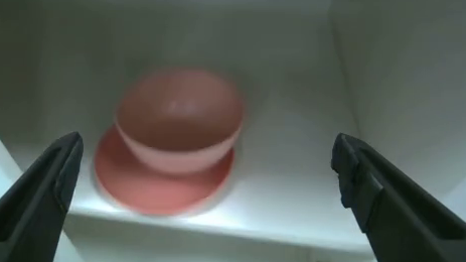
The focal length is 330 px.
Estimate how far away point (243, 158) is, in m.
0.401
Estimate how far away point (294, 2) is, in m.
0.620
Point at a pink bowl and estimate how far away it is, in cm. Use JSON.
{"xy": [180, 111], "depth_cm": 42.4}
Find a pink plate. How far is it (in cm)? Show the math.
Location: (155, 192)
Endpoints: (94, 163), (219, 187)
Size in the image = √((219 − 94)² + (187 − 163)²) = 127 px
Physical size ≈ 14.9 cm
Distance from the camera = focal length × physical size / size in the image = 330 × 14.9 / 127 = 38.7 cm
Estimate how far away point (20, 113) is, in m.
0.475
